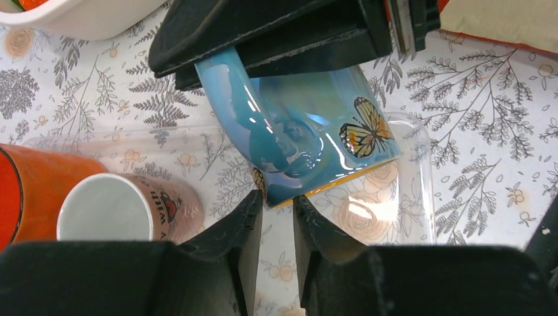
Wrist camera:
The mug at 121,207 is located 11.1 centimeters from the end effector's fingertips.
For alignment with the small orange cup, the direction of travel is left.
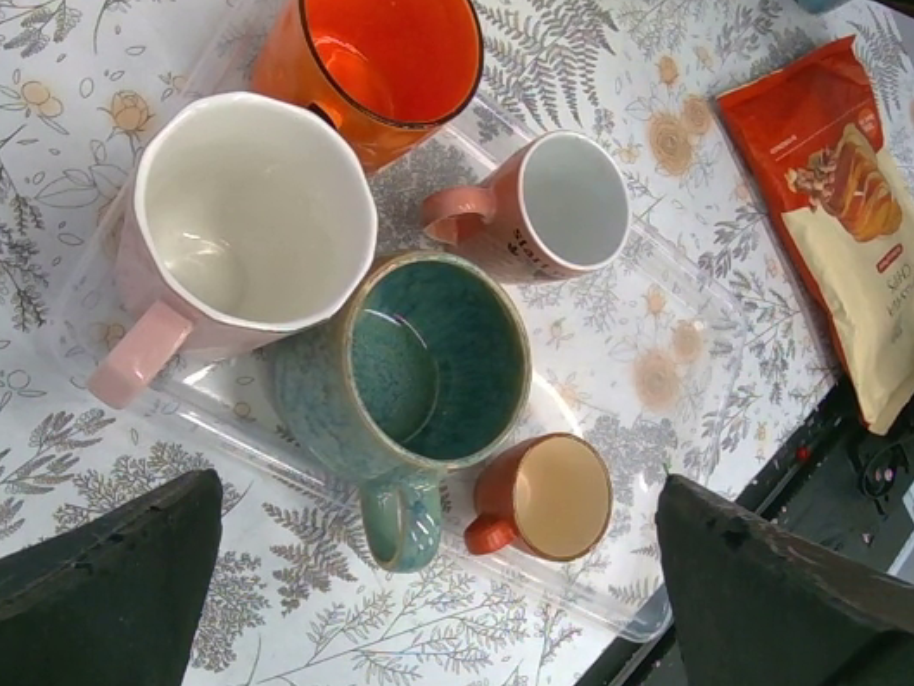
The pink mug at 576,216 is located 26.5 centimeters from the end effector's fingertips.
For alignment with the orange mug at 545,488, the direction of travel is right.
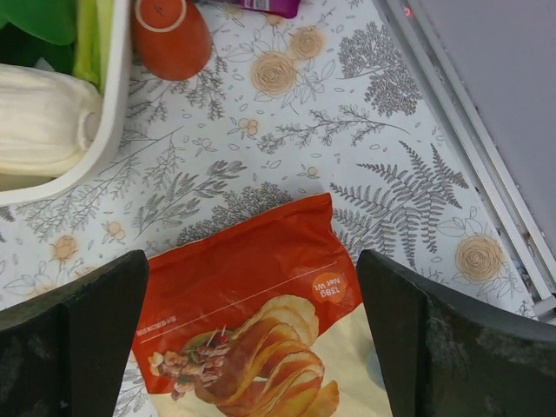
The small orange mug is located 21.0 centimeters from the end effector's fingertips.
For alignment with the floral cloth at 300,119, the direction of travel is right.
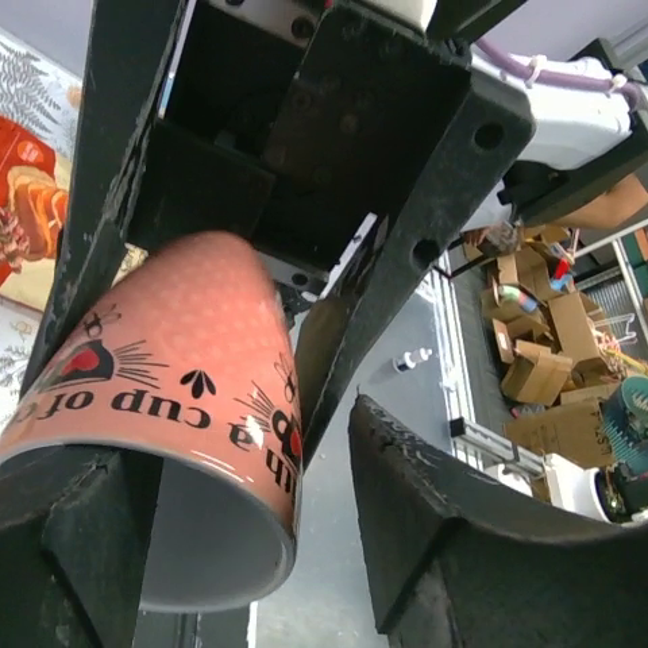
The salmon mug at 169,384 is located 3.8 centimeters from the end effector's fingertips.
